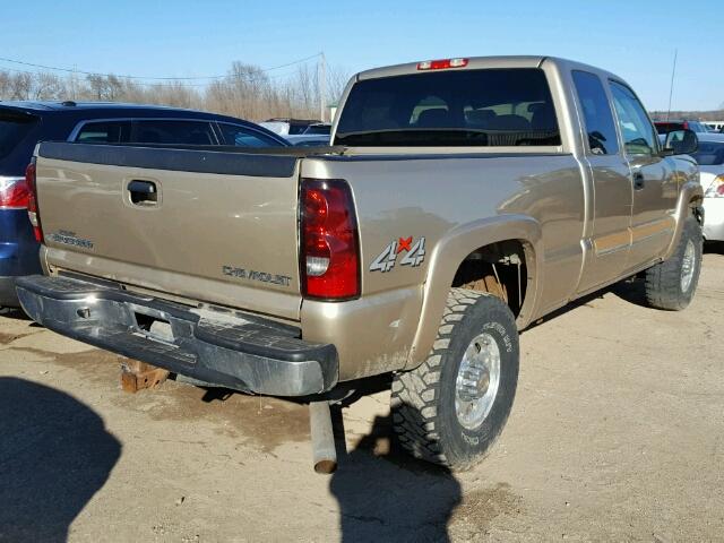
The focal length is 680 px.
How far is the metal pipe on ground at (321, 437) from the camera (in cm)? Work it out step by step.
Edge pixels: (319, 401), (326, 474)
Physical span ≈ 31.9 cm
Span in pixels = √((326 − 319)² + (474 − 401)²) = 73 px
Distance from the camera = focal length × physical span / span in pixels = 680 × 31.9 / 73 = 297.2 cm
